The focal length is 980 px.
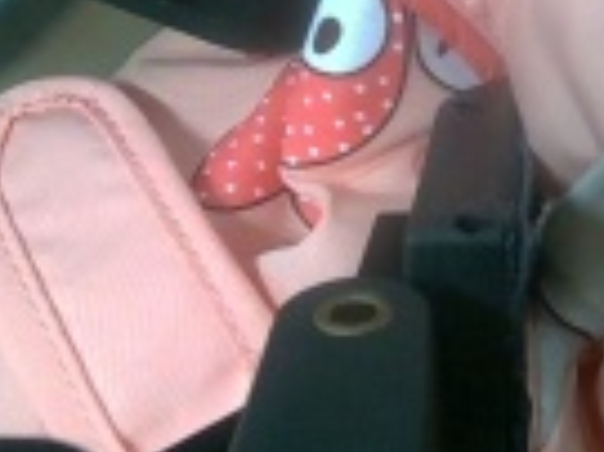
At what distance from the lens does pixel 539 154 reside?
8.2 centimetres

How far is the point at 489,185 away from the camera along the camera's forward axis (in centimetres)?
7.6

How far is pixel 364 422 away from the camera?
0.057 m

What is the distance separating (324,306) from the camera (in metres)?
0.069

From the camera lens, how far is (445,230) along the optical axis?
7.1cm

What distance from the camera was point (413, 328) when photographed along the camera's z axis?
6.5cm

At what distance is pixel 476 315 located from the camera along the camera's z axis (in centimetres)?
7.2

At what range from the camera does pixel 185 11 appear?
0.101 m

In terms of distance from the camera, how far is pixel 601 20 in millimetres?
72
